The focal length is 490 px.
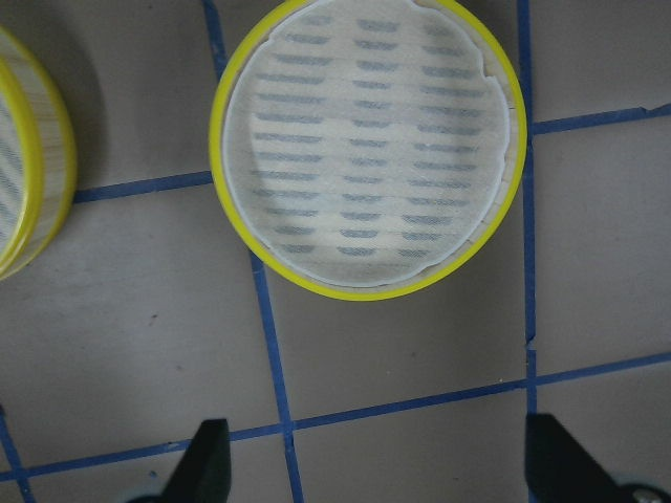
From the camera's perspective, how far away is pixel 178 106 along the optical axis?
1.228 feet

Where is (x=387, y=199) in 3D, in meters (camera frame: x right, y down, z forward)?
(0.039, -0.041, 0.383)

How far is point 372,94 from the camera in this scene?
0.361 metres

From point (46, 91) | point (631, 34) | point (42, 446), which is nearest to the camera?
point (46, 91)

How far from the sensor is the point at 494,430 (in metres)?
0.481

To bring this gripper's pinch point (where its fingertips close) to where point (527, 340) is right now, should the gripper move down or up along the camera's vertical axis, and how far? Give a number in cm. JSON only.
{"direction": "down", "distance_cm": 2.6}

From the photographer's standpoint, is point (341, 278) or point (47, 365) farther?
point (47, 365)

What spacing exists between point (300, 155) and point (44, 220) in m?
0.190

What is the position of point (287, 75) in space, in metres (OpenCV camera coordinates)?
(-0.036, -0.126, 0.349)

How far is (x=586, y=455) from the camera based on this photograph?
11.9 centimetres

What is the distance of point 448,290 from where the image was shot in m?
0.438

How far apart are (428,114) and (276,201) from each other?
0.133m

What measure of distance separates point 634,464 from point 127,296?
0.535 m

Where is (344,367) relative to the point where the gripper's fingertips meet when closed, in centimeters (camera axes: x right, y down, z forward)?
(-0.6, 4.8, 28.6)

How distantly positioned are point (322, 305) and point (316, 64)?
0.199 metres

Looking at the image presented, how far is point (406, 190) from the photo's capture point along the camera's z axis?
0.382 m

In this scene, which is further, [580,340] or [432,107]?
[580,340]

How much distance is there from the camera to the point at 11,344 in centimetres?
40.9

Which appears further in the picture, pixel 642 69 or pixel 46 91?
pixel 642 69

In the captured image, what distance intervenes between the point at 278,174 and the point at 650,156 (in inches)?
12.69

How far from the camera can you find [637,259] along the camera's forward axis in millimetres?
448

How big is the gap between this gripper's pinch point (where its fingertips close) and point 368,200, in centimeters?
24.2

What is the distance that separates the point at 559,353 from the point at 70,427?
0.455 m

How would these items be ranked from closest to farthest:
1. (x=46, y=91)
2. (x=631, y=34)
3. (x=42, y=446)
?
(x=46, y=91) → (x=631, y=34) → (x=42, y=446)

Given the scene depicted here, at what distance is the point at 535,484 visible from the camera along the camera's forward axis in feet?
0.458

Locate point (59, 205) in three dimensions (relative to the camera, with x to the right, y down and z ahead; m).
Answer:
(-0.208, -0.034, 0.363)

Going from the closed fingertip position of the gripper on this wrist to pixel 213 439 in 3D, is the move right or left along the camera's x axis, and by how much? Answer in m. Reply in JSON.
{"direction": "left", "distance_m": 0.045}
